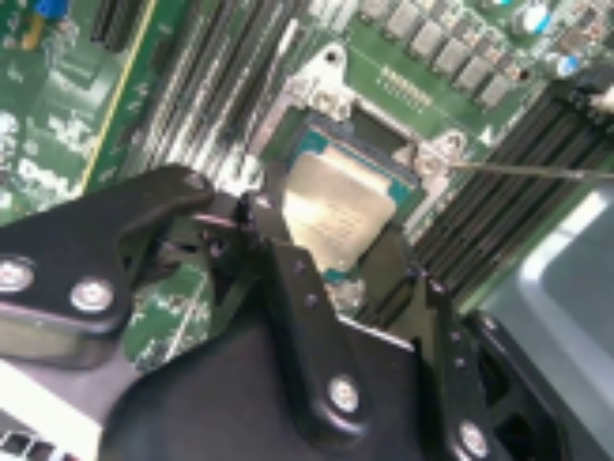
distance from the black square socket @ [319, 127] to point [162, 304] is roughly 11.4cm
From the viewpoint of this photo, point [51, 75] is 13.7cm away.
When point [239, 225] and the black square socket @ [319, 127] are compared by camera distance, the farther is the black square socket @ [319, 127].
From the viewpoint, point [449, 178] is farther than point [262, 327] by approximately 7.8cm.
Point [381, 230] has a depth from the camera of 14.9cm.
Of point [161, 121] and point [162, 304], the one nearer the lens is point [161, 121].
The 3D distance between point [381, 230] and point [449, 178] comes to 3.6cm.
